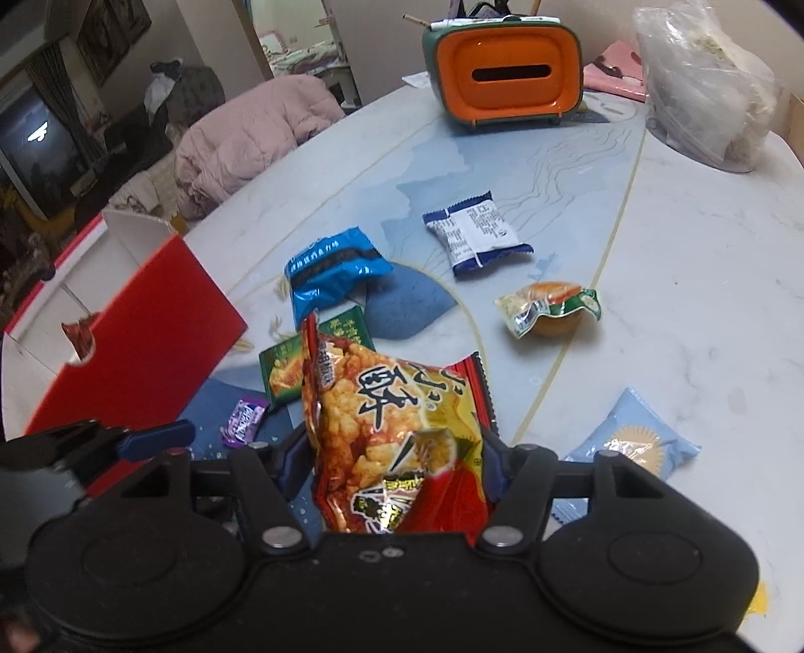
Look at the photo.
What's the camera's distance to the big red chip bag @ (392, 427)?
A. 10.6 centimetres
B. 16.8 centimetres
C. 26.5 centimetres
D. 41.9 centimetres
A
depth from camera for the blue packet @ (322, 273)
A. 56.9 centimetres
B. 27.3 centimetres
B
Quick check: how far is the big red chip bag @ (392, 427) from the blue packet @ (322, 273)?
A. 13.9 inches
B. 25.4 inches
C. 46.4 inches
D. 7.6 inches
D
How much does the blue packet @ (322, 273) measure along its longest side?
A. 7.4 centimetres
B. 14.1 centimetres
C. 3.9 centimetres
A
